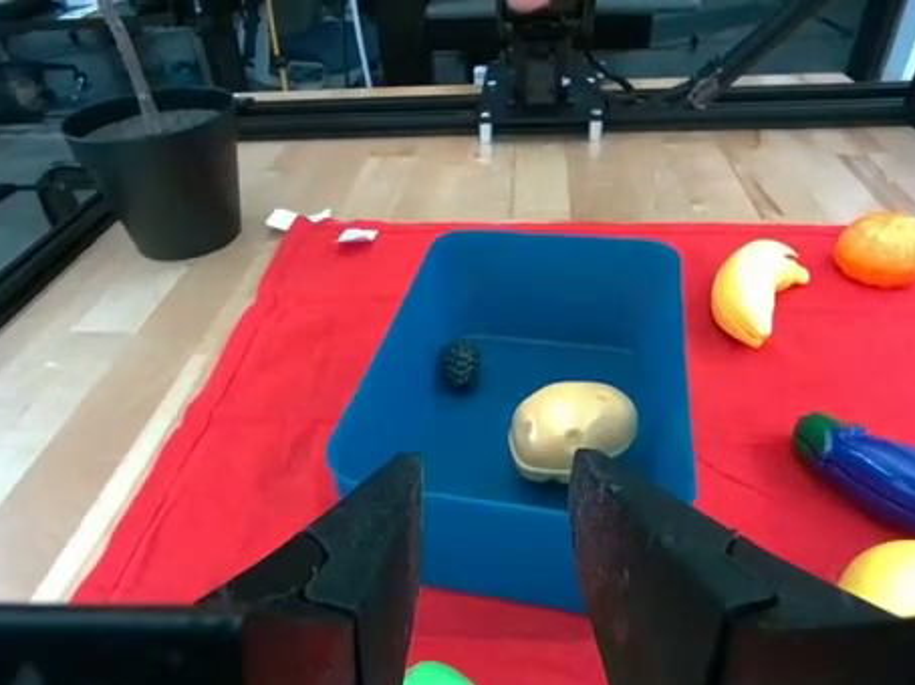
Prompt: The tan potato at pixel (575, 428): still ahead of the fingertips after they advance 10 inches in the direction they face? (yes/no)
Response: no

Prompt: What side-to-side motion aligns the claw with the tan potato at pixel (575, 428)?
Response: 2 inches to the right

